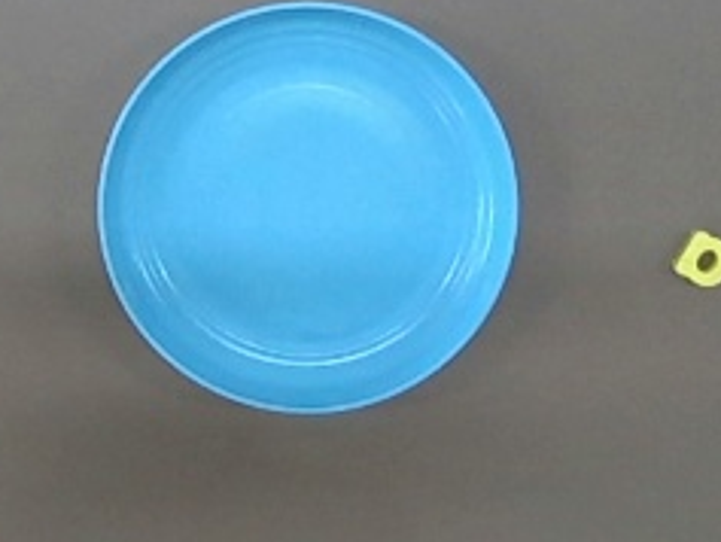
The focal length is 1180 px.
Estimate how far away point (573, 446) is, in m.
0.598
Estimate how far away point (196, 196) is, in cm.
57.4
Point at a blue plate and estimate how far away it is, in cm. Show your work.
Location: (305, 208)
Opposite edges: (98, 208), (518, 208)
Span in the image = 518 - 98 = 420 px
Real span ≈ 19.7 cm
Depth = focal length * real span / span in the image = 1180 * 19.7 / 420 = 55.3 cm
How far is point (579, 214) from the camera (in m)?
0.579
